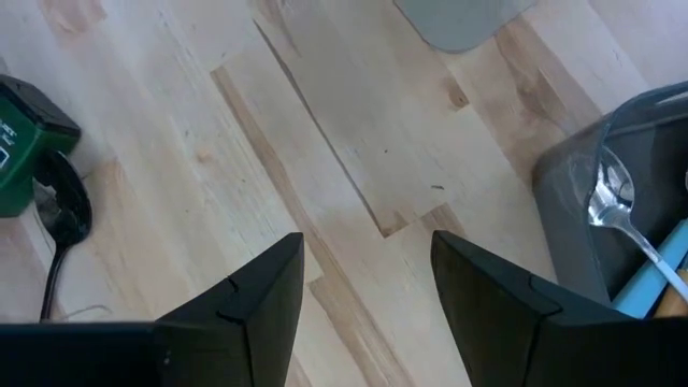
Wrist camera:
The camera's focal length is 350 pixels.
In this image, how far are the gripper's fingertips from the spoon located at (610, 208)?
Around 15.1 cm.
